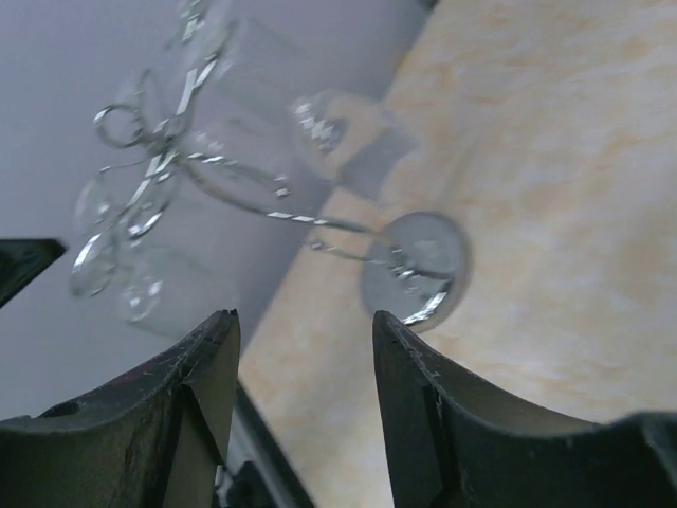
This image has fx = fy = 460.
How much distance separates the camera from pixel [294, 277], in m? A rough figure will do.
0.72 m
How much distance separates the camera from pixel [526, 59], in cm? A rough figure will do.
54 cm
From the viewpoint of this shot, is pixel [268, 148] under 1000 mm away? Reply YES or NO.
YES
